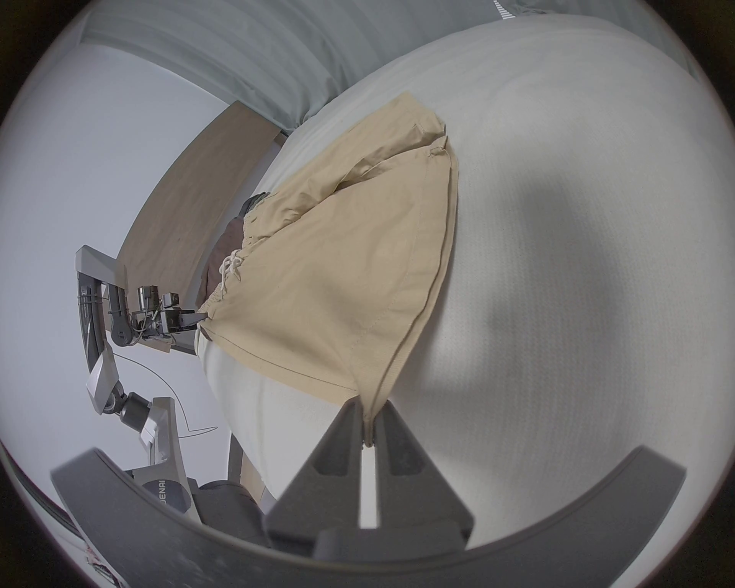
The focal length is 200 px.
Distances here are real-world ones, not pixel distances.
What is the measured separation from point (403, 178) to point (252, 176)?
1.232 meters

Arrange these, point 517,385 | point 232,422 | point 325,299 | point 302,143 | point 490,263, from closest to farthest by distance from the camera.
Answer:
1. point 517,385
2. point 490,263
3. point 325,299
4. point 232,422
5. point 302,143

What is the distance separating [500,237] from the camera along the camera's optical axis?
106mm

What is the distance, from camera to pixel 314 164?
0.981ft

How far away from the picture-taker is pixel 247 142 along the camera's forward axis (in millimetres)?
913

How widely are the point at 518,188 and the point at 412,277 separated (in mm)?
99

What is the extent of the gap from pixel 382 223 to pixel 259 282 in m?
0.206

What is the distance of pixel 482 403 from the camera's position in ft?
0.282

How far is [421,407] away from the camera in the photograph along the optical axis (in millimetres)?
105

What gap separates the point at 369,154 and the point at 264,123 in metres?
1.439

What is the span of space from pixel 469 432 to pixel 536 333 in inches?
2.43

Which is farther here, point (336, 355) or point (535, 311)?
point (336, 355)

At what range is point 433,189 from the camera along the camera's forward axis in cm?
13.4

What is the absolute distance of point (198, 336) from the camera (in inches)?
26.18

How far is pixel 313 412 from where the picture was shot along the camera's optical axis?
15.6 centimetres

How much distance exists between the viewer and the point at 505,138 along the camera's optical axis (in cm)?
11.8

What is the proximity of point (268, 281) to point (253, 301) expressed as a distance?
0.036 metres

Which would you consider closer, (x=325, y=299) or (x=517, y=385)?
(x=517, y=385)

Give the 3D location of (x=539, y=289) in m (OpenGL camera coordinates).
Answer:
(0.092, 0.003, -0.085)

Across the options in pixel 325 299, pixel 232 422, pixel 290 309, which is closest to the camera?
pixel 325 299

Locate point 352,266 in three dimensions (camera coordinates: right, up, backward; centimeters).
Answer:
(-1.1, 2.3, -15.5)

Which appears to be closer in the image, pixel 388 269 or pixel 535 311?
pixel 535 311

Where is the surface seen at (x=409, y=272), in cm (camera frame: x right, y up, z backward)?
(2.7, 1.4, -12.1)
